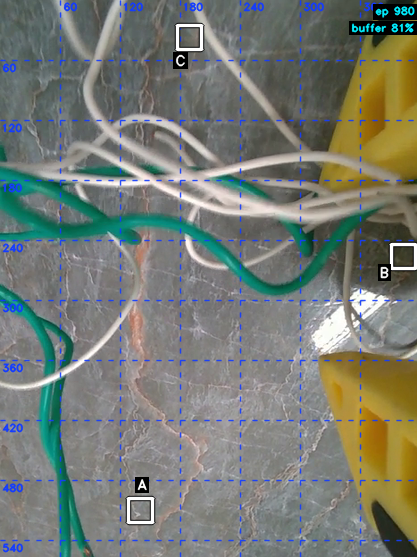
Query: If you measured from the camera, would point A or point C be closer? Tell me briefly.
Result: The nearer one is point C.
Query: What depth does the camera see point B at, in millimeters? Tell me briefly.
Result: Looks like 102 millimeters.
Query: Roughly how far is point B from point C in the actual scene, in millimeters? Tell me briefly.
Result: The distance is about 84 millimeters.
